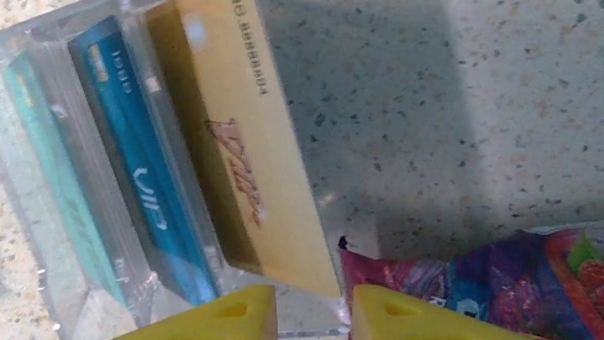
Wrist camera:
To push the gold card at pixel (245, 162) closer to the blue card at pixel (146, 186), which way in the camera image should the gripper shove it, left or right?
left
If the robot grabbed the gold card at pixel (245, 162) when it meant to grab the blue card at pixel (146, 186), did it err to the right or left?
right
